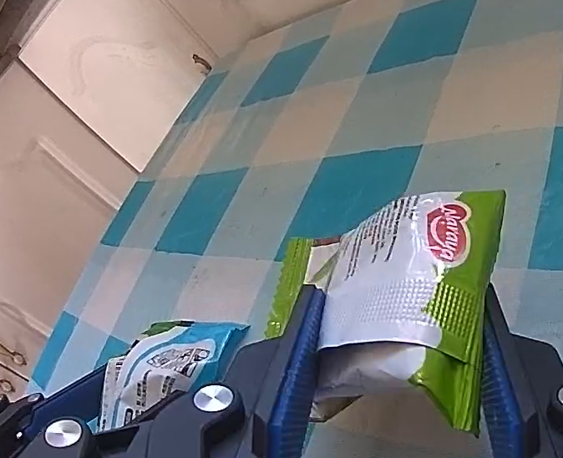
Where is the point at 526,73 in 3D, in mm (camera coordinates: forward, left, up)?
(182, -96, 62)

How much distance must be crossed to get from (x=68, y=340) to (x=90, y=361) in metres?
0.047

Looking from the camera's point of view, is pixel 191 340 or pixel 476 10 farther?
pixel 476 10

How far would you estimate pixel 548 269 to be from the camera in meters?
0.130

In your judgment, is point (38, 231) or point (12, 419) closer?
point (12, 419)

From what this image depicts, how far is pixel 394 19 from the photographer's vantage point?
282 mm

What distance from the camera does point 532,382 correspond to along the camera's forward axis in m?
0.078

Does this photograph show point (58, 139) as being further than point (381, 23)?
Yes

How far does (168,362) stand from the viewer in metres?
0.199

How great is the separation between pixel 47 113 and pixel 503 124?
779mm

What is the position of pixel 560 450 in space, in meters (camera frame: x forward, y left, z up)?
(0.065, -0.040, -0.035)

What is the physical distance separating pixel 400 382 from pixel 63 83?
763mm

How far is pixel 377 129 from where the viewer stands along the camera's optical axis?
22.6 cm

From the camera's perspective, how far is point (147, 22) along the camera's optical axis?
1.618 ft

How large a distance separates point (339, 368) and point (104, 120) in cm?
74.7

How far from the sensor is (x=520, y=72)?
18.4 centimetres

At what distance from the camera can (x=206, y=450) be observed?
74 mm

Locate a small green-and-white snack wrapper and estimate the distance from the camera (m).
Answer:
[409,295], 0.102 m

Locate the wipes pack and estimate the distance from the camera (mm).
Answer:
(167, 360), 200 mm
